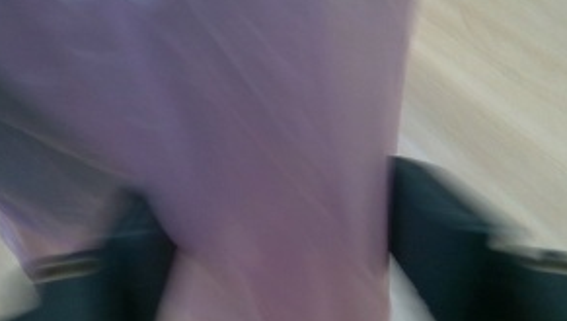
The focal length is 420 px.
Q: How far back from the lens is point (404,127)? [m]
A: Around 0.259m.
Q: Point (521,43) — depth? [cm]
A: I'd say 30.6cm.
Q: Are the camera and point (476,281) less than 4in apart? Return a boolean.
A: True
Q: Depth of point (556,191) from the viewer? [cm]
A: The camera is 23.3cm from point (556,191).
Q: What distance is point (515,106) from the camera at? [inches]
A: It's about 10.6in away.
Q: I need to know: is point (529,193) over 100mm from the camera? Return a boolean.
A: True
